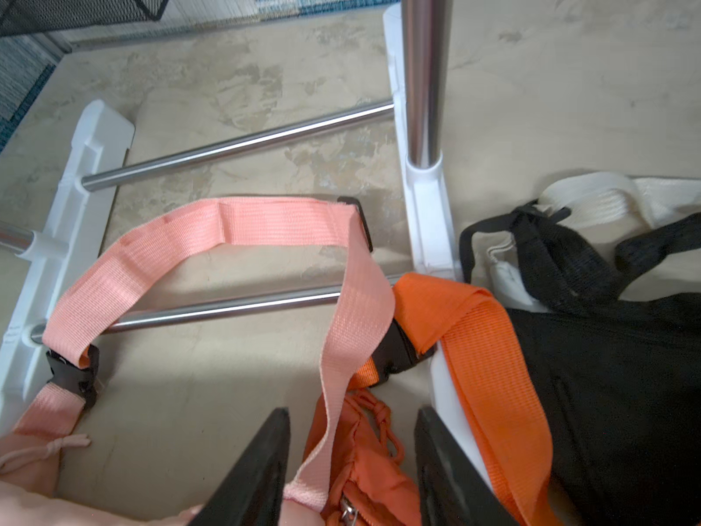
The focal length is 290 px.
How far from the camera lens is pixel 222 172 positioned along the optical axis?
1.120ft

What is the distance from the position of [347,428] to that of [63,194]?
0.381m

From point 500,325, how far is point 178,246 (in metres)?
0.296

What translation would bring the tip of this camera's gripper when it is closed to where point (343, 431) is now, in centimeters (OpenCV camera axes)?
(-0.5, 4.7, 8.8)

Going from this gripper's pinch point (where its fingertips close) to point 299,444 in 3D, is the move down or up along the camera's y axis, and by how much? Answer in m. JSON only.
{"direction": "down", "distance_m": 0.080}

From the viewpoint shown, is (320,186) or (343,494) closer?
(343,494)

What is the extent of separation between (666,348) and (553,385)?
0.063 m

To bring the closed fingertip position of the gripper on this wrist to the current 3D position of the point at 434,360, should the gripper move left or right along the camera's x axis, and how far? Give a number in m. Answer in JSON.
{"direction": "right", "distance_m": 0.052}

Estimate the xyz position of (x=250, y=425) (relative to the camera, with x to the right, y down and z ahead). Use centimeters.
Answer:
(-8.1, 12.3, 24.1)

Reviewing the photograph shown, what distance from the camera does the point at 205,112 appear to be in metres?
0.385

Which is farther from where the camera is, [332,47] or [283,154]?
[332,47]

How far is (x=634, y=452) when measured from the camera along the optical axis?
15.0cm

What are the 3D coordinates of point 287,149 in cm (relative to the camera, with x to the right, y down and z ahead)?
(-7.0, -11.8, 32.9)

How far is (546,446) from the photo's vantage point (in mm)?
156

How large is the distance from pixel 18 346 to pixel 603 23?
623 mm

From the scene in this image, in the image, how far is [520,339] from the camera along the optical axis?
0.172 m

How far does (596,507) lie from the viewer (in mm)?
150

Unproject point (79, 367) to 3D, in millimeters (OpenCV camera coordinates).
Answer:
(-229, 82, 251)

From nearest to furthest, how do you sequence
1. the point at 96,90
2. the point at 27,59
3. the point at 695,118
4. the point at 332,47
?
the point at 695,118 < the point at 332,47 < the point at 96,90 < the point at 27,59

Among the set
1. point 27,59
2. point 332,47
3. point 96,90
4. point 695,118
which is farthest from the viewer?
point 27,59

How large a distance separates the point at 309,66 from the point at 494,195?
0.888 feet

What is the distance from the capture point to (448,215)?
225mm

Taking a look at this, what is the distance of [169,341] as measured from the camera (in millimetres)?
285

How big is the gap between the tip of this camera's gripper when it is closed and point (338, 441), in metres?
0.099

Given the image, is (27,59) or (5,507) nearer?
(5,507)

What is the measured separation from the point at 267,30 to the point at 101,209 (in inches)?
12.20

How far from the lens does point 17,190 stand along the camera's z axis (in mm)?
430
